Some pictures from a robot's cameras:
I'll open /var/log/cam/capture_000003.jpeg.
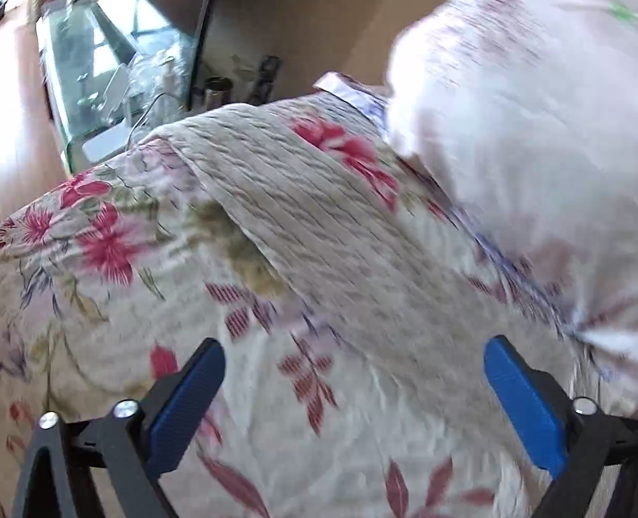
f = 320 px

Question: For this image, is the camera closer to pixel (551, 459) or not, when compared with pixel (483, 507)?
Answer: yes

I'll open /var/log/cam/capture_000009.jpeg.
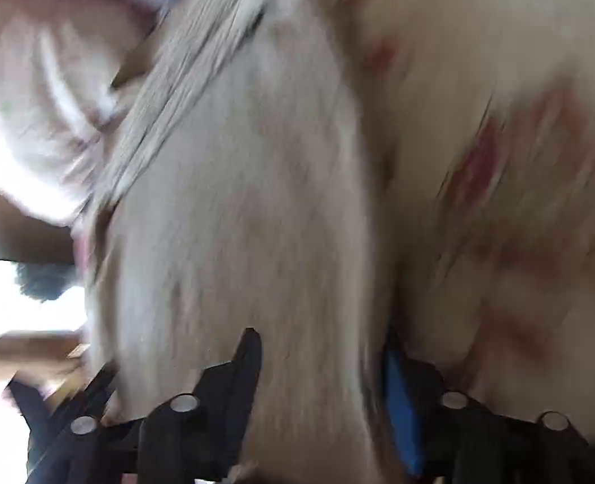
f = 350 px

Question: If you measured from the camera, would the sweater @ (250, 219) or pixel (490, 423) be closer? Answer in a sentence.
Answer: Of the two, the sweater @ (250, 219) and pixel (490, 423), the one nearest the camera is pixel (490, 423).

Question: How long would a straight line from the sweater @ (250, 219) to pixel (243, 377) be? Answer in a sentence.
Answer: The segment joining the sweater @ (250, 219) and pixel (243, 377) has a length of 0.093 m.

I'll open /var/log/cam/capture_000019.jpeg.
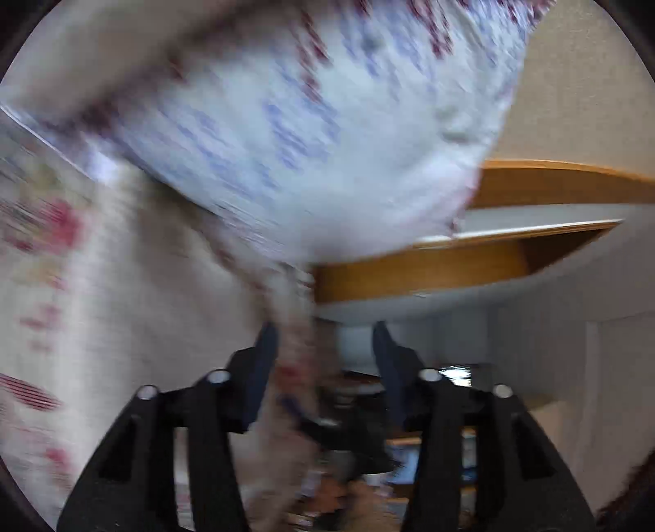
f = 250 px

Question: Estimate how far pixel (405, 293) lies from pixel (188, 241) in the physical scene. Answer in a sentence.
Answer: Taking depth into account, pixel (188, 241) and pixel (405, 293) are 1.860 m apart.

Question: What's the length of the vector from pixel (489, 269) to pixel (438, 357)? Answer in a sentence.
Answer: The vector from pixel (489, 269) to pixel (438, 357) has a length of 1.832 m.

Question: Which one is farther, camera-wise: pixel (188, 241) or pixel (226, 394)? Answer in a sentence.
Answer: Between pixel (226, 394) and pixel (188, 241), the one that lies farther from the camera is pixel (188, 241).

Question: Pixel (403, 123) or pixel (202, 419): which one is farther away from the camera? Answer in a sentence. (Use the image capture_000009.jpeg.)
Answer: When pixel (403, 123) and pixel (202, 419) are compared by camera distance, the farther is pixel (403, 123).

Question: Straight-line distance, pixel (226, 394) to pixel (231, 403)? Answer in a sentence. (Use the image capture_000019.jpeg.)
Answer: The distance from pixel (226, 394) to pixel (231, 403) is 0.004 m.

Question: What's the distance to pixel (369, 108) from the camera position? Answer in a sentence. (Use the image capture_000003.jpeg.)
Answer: The camera is separated from pixel (369, 108) by 0.297 m.

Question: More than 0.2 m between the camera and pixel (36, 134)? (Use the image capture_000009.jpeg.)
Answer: yes

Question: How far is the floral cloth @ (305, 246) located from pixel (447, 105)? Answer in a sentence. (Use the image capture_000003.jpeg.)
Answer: The distance of the floral cloth @ (305, 246) from pixel (447, 105) is about 0.175 m.

